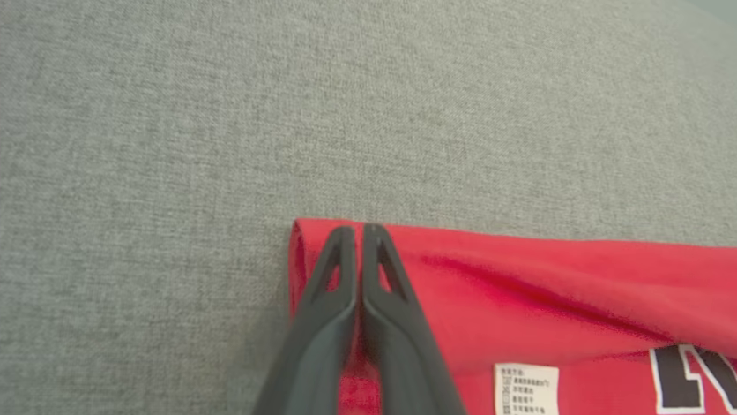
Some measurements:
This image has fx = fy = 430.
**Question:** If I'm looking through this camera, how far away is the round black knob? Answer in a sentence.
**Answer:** I'd need a view that shows the round black knob, and this one doesn't.

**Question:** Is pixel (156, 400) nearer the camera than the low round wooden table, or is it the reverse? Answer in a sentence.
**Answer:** I'd need a view that shows the low round wooden table, and this one doesn't.

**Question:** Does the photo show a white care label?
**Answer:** Yes

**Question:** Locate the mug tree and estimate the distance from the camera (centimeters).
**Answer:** I can't see the mug tree here.

